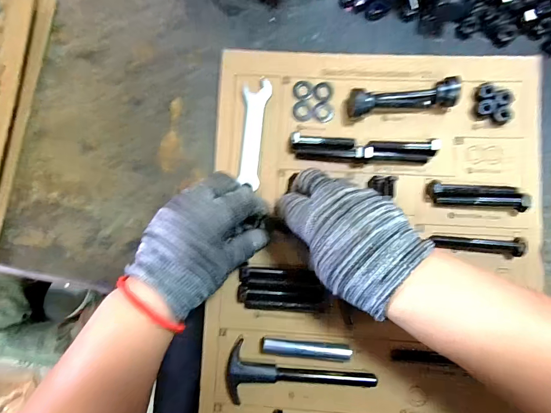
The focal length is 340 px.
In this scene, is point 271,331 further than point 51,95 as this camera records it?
No

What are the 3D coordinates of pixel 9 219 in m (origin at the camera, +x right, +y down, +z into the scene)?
(-0.271, 0.013, 0.328)

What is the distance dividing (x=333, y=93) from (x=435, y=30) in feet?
0.394

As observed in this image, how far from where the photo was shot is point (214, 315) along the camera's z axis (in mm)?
312

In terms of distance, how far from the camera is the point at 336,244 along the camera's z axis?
0.778 feet

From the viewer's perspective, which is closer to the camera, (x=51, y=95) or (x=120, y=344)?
(x=120, y=344)

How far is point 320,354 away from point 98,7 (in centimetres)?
42.3

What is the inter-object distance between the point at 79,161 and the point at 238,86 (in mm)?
179

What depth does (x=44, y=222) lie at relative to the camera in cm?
32.9

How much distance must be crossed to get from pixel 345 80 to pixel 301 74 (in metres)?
0.043

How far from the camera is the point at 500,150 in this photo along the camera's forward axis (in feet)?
1.133

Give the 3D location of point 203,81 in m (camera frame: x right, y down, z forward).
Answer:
(-0.075, -0.126, 0.356)

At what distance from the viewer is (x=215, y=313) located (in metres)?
0.313

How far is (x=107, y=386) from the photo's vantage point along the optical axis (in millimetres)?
252

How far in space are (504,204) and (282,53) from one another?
0.253 m

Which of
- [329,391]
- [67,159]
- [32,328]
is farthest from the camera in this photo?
[32,328]

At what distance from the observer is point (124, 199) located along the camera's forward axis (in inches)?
13.21

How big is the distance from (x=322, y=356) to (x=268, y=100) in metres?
0.247

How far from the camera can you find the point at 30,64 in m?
0.348

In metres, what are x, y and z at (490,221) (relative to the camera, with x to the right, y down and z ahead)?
(0.196, 0.015, 0.333)

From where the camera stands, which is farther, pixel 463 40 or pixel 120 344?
pixel 463 40

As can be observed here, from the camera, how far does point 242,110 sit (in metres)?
0.348

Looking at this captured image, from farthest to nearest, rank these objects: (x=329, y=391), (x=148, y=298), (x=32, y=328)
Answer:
(x=32, y=328) → (x=329, y=391) → (x=148, y=298)
